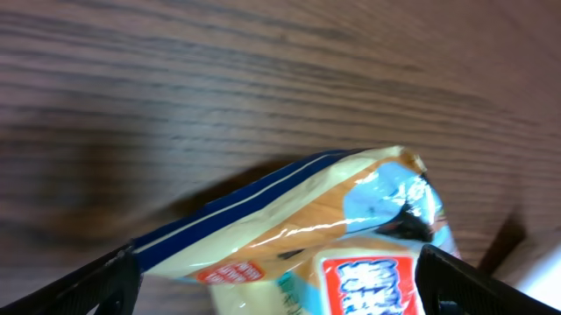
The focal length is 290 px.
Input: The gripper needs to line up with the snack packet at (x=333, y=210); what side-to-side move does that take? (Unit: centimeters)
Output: Something like 2.3 centimeters right.
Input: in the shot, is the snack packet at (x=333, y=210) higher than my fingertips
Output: Yes.
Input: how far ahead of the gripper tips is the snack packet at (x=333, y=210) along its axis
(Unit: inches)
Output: About 1.0 inches.
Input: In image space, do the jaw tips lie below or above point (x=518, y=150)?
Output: The jaw tips appear below point (x=518, y=150) in the picture.
